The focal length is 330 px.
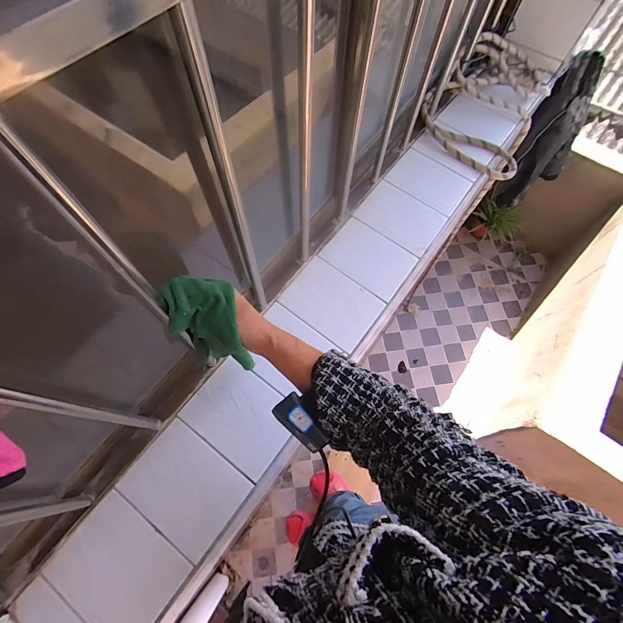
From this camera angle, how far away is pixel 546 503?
21.2 cm

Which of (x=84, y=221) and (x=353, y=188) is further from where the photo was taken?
(x=353, y=188)

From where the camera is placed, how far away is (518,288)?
6.019ft

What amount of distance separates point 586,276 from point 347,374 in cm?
146.8

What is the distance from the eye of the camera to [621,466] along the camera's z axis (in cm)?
101.2

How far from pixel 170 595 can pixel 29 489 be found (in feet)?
0.815

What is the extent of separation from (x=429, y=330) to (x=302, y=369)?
1498 mm

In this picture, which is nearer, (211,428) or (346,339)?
(211,428)

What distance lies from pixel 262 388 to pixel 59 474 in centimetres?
31.0

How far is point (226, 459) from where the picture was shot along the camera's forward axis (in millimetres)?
549

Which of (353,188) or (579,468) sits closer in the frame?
(353,188)

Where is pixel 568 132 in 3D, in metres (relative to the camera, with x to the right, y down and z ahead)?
(0.992, -0.690, 1.267)

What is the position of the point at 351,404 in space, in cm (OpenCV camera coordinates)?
(4.3, 10.0, 35.0)

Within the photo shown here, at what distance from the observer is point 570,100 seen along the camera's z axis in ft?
3.965

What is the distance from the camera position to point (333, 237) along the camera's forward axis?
0.728m

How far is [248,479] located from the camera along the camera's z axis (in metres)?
0.538

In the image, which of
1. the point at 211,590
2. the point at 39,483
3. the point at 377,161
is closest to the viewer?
the point at 39,483

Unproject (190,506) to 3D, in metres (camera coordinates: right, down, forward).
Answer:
(-0.192, 0.309, 0.520)

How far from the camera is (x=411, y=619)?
0.587ft

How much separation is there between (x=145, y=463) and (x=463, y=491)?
49.8 cm

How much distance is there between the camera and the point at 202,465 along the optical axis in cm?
54.2

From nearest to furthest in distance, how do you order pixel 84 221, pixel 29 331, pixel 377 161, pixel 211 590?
pixel 84 221 → pixel 29 331 → pixel 377 161 → pixel 211 590

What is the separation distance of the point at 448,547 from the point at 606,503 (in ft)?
4.336
